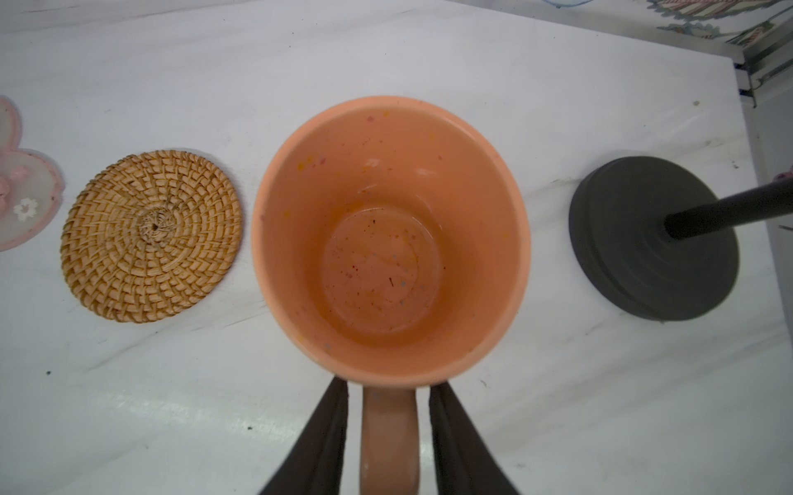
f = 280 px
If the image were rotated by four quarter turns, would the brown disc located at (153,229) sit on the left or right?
left
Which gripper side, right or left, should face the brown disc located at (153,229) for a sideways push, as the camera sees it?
left
